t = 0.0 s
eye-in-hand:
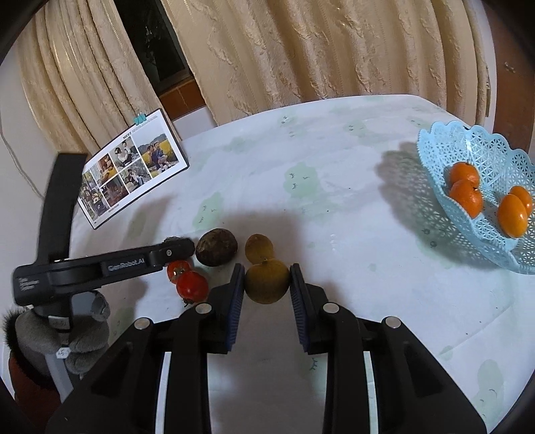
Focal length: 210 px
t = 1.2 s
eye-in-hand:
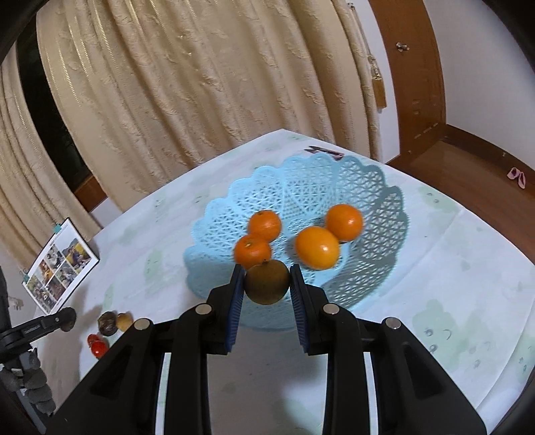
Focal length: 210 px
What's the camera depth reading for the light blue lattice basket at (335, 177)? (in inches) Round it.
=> Approximately 9 in
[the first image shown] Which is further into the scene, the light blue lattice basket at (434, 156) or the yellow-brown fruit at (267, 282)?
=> The light blue lattice basket
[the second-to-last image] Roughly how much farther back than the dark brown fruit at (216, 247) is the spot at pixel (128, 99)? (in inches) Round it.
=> Approximately 12 in
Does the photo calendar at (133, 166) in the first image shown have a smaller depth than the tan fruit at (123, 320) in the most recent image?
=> No
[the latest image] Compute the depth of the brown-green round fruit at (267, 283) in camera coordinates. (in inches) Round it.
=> Approximately 4 in
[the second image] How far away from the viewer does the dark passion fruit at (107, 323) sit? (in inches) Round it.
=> Approximately 8 in
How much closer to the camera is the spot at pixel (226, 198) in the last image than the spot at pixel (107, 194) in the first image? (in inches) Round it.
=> 4 in
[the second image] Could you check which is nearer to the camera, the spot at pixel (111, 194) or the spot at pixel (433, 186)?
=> The spot at pixel (111, 194)
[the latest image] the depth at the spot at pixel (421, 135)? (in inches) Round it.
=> Approximately 51 in
